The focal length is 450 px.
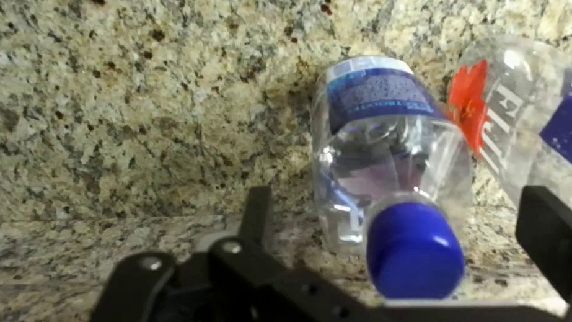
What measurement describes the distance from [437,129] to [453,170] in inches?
0.70

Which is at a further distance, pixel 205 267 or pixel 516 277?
pixel 516 277

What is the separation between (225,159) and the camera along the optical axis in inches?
12.71

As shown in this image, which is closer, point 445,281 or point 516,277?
point 445,281

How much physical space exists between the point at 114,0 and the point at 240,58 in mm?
82

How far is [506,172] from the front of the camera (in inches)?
7.74

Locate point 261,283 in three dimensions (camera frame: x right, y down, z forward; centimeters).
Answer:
(-0.5, 2.6, 9.6)

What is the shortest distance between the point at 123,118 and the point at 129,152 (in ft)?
0.081

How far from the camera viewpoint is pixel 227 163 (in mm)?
324

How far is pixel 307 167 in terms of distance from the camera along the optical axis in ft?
1.057

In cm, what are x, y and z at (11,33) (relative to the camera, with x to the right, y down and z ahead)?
(-17.1, -7.9, 29.4)

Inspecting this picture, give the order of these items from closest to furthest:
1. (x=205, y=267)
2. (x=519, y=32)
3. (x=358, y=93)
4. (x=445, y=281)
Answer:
(x=205, y=267), (x=445, y=281), (x=358, y=93), (x=519, y=32)

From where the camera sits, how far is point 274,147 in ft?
1.041

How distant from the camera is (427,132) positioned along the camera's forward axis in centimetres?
18.1

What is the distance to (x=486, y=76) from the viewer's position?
0.758 feet

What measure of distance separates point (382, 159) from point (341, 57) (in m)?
0.127

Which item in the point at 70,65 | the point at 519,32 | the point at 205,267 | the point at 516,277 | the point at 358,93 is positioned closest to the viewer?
the point at 205,267

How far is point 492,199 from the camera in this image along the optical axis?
0.323 metres

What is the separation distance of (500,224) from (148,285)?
0.892 feet

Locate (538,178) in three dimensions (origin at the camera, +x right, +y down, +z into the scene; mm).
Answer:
(102, 7, 178)

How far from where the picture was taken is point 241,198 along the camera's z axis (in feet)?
1.101

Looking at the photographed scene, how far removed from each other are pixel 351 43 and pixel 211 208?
0.156 m

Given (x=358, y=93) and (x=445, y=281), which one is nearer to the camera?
(x=445, y=281)
